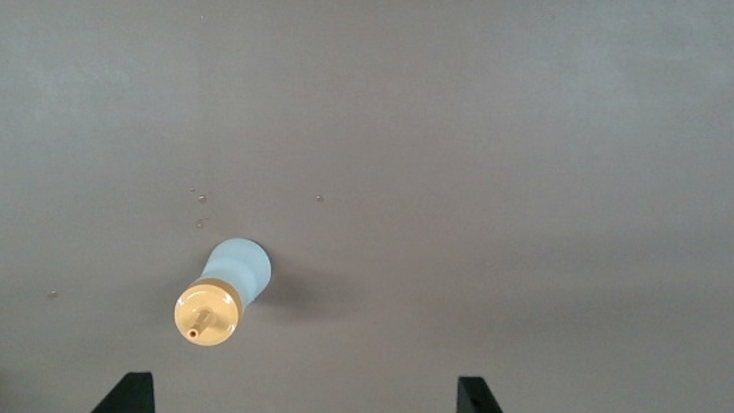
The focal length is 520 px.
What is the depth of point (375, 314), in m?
0.590
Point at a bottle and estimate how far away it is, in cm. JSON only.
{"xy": [211, 306], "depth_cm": 42.2}
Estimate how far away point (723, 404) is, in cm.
60.3
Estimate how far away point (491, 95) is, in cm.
56.3
